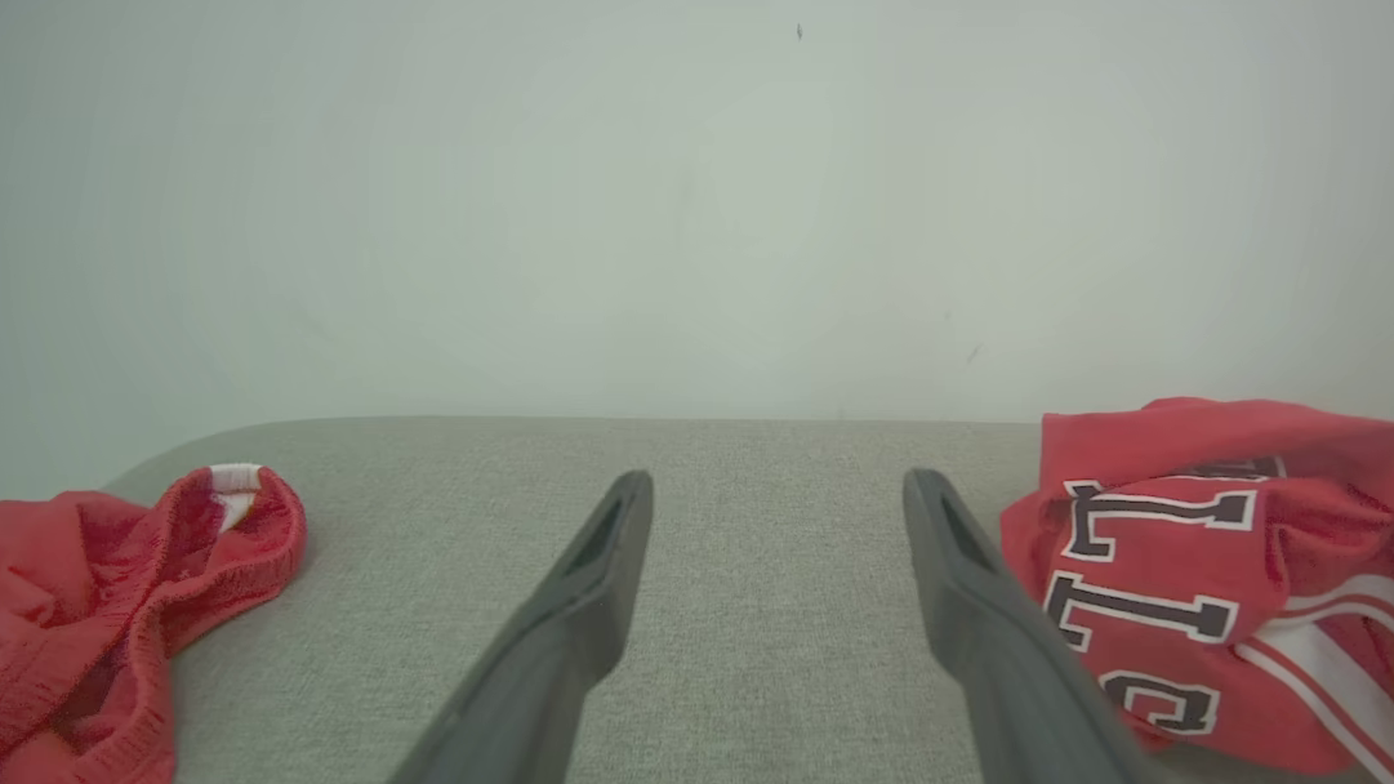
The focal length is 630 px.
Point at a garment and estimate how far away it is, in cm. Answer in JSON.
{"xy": [90, 578], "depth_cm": 23.4}
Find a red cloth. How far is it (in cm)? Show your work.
Pixel: (1230, 549)
Edges: (1258, 762), (1367, 419)
Span in pixels = sqrt((1367 - 1258)^2 + (762 - 419)^2) = 360 px
Real span ≈ 11.1 cm
Distance from the camera = focal length * real span / span in pixels = 630 * 11.1 / 360 = 19.4 cm
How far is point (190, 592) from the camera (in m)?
0.228
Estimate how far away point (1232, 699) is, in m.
0.186
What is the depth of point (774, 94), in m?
0.485
